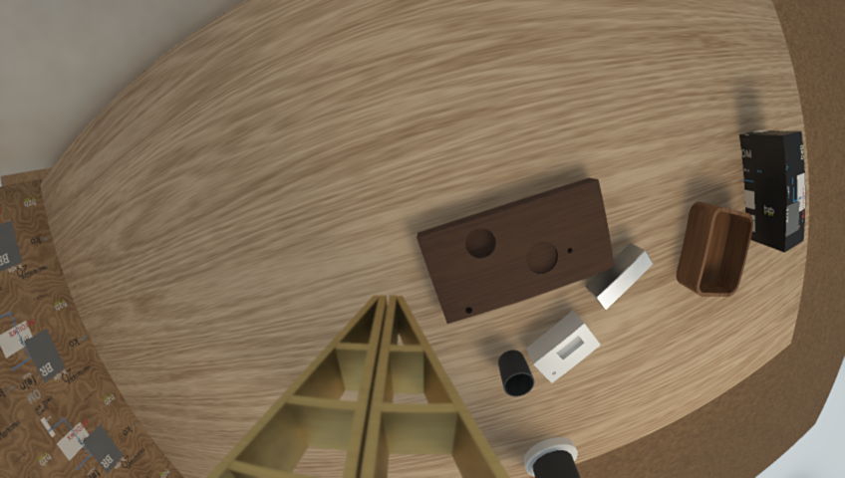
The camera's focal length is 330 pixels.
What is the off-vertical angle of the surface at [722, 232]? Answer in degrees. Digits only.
88
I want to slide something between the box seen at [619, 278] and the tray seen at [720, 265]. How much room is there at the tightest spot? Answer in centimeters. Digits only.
8
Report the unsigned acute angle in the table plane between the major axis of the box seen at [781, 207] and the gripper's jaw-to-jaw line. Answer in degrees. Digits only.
74
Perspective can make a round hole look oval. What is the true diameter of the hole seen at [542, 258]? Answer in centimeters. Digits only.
4
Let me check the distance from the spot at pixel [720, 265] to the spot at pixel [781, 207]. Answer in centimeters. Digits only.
13
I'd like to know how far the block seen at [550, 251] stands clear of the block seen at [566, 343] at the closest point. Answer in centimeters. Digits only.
5
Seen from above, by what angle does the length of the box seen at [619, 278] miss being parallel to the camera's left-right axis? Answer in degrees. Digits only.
44
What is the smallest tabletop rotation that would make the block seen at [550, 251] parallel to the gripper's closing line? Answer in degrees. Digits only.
19
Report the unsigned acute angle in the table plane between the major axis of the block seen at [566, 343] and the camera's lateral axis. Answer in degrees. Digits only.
43
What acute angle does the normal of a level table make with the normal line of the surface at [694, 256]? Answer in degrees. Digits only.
90
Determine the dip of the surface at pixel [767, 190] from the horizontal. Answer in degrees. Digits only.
90
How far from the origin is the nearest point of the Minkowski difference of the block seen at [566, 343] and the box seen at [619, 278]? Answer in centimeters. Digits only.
3
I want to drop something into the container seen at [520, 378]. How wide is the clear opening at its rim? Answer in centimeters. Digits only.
3
